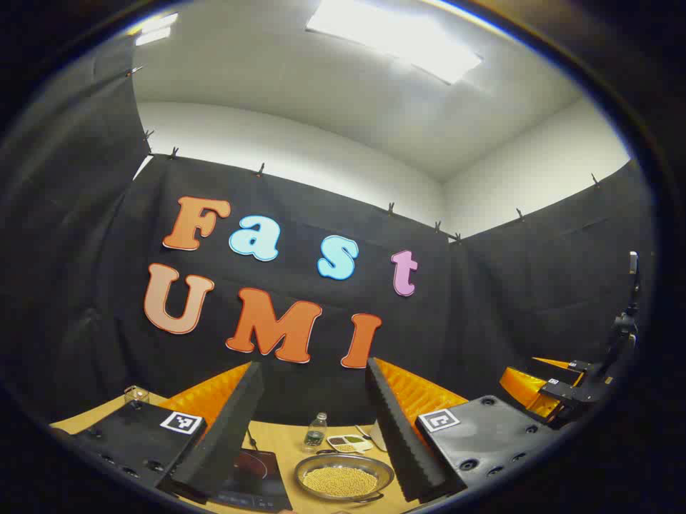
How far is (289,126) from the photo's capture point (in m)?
2.02

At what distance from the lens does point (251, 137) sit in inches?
72.45

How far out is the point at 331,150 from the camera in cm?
211.1

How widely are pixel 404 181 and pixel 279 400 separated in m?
2.47

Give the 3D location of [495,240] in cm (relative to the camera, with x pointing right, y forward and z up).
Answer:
(70.2, 87.3, 8.2)

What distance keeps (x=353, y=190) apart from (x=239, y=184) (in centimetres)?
128.1

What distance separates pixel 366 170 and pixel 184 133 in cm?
198.2

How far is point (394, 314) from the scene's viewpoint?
999 millimetres

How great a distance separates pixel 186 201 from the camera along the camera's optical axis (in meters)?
0.82

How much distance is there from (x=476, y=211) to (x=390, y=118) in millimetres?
1380

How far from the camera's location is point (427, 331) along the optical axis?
1.03m

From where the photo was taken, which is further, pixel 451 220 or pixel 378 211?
pixel 451 220

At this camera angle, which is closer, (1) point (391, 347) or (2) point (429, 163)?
(1) point (391, 347)

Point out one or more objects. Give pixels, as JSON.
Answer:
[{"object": "table", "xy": [279, 438]}, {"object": "induction cooktop", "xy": [250, 480]}]

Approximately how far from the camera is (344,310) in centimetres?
92.9

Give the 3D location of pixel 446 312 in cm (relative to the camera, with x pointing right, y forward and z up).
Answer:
(56.5, 110.3, -32.7)

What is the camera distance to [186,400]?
0.07m

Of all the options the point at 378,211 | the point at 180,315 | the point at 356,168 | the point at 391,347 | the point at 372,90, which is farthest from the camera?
the point at 356,168
